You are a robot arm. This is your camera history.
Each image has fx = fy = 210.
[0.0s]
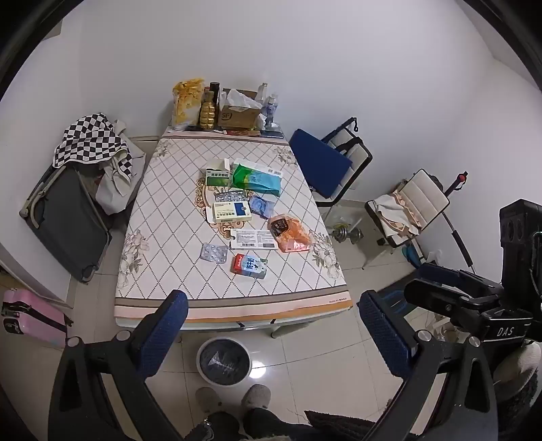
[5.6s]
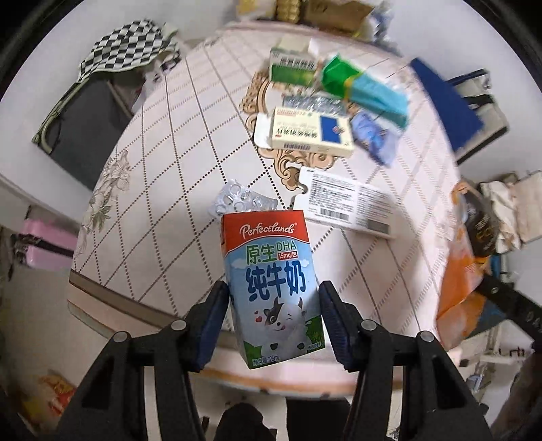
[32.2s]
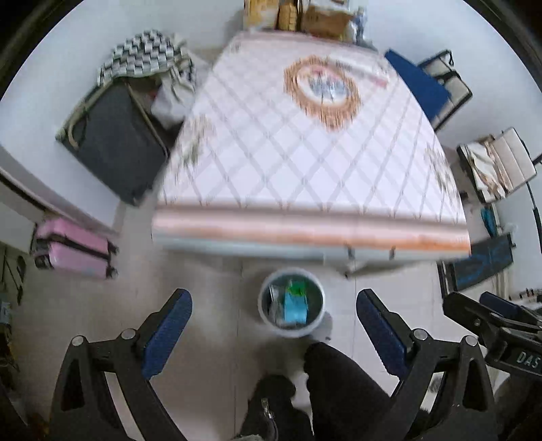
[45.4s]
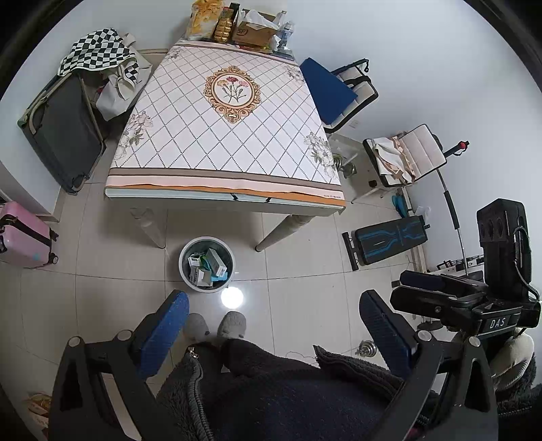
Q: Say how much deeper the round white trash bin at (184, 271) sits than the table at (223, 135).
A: 33.6 cm
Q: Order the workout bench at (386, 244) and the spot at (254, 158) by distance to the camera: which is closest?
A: The spot at (254, 158)
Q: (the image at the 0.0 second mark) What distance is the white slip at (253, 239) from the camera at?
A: 50.1 cm
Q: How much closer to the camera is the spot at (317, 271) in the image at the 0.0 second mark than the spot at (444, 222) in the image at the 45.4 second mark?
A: 97.7 cm
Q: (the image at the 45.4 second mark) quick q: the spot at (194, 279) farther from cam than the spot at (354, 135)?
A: No
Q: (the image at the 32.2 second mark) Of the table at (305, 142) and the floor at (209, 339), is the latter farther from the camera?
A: Yes
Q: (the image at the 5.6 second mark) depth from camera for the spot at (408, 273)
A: 28.9 cm
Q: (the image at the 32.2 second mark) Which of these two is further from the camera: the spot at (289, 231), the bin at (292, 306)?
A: The bin at (292, 306)
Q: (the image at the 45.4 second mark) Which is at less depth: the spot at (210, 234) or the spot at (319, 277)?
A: The spot at (210, 234)
